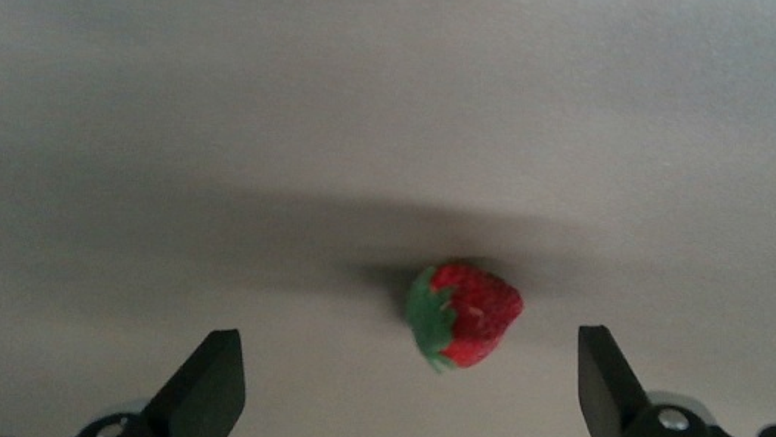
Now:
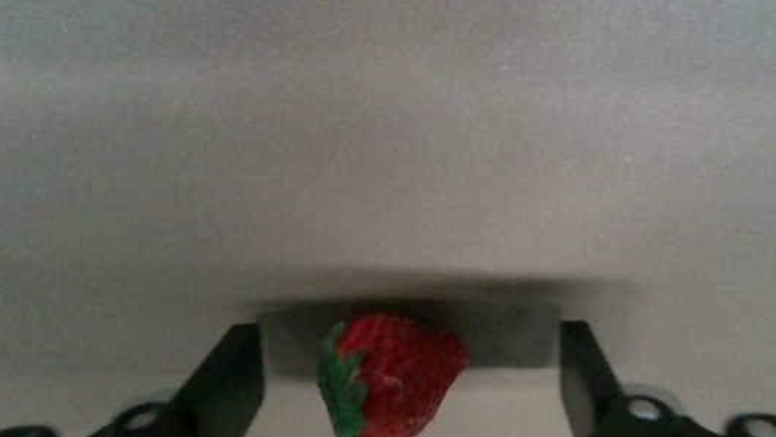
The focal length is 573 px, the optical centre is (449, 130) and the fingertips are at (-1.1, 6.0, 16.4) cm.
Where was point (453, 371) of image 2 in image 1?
[514, 313]
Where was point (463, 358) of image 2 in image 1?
[520, 306]
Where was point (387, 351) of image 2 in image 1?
[470, 290]
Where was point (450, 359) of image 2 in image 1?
[513, 304]
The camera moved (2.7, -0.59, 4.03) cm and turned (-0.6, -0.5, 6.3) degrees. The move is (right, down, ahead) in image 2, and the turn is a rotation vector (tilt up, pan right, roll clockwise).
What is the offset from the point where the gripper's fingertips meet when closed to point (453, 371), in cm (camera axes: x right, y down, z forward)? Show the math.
Match in image 1: (514, 313)
Lens distortion: small
With the camera's turn undone = (514, 313) rotated by (0.6, 0.5, -6.3) degrees = (538, 298)
Shift in x = 538 - 453 = 85 px
Pixels from centre = 538 - 449 = 89 px
Depth = (focal length * move right - pixels from centre * move ahead) / shift = (573 * 2.7 - 89 * 4.03) / 85 = (1547.1 - 358.67) / 85 = 1188.43 / 85 = 14.0 cm
Right of the camera = (x - centre x) * depth / focal length = (453 - 449) * 14.0 / 573 = 0.1 cm
Down from the camera = (y - centre y) * depth / focal length = (371 - 130) * 14.0 / 573 = 5.9 cm
Offset = (right, down, depth) - fingertips = (0.1, 5.9, 14.0) - (-1.1, 6.0, 16.4) = (1.2, -0.1, -2.4) cm
Between the fingers? yes
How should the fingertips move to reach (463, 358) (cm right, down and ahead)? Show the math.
Match in image 1: (520, 306)
Lens distortion: small
With the camera's turn undone = (520, 306) rotated by (0.6, 0.5, -6.3) degrees = (543, 291)
Shift in x = 543 - 463 = 80 px
Pixels from centre = 543 - 449 = 94 px
Depth = (focal length * move right - pixels from centre * move ahead) / shift = (573 * 2.7 - 94 * 4.03) / 80 = (1547.1 - 378.82) / 80 = 1168.28 / 80 = 14.6 cm
Right of the camera = (x - centre x) * depth / focal length = (463 - 449) * 14.6 / 573 = 0.4 cm
Down from the camera = (y - centre y) * depth / focal length = (358 - 130) * 14.6 / 573 = 5.8 cm
Offset = (right, down, depth) - fingertips = (0.4, 5.8, 14.6) - (-1.1, 6.0, 16.4) = (1.5, -0.2, -1.8) cm
Between the fingers? yes
